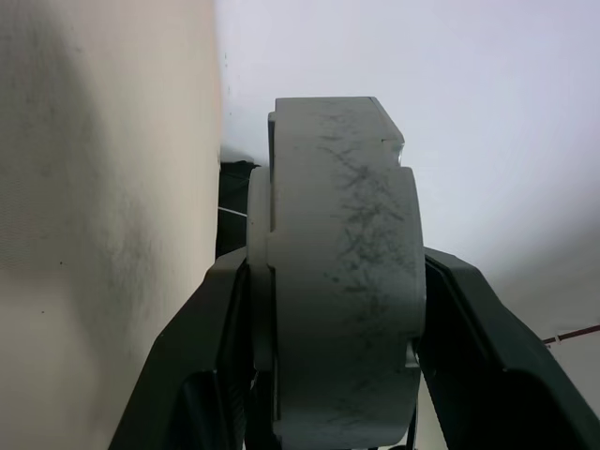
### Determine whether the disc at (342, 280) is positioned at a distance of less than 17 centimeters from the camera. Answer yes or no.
Yes.

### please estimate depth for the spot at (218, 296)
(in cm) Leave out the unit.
7.1

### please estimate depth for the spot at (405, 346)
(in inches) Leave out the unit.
2.8

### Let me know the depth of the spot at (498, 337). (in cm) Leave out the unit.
6.1

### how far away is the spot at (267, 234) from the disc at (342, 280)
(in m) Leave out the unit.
0.017

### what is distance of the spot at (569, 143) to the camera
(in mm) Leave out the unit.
819

